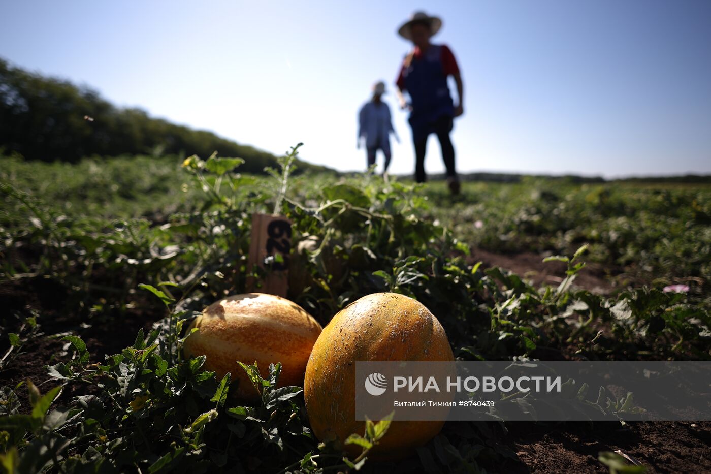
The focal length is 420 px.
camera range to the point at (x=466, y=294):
153 centimeters
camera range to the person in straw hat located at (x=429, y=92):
395 centimeters
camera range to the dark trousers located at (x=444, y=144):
389 centimeters
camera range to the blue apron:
395 centimeters
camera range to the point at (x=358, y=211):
167 centimeters
